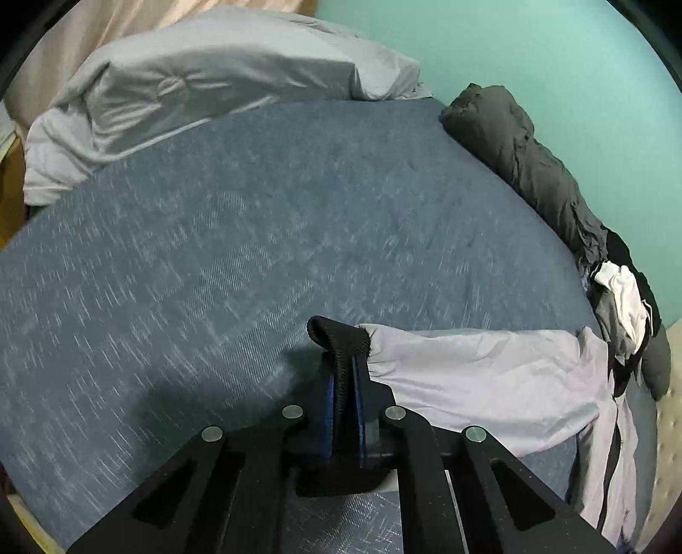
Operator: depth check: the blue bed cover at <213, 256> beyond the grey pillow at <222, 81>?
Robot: no
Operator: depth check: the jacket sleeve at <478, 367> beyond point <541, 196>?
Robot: no
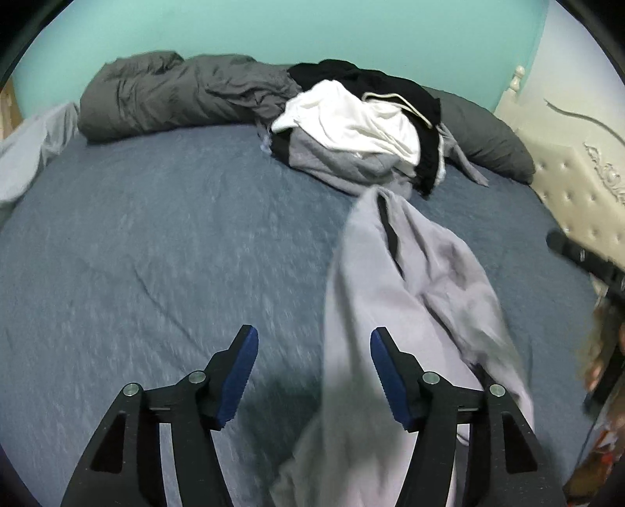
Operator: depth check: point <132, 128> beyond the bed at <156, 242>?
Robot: yes
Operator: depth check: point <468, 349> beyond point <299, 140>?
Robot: no
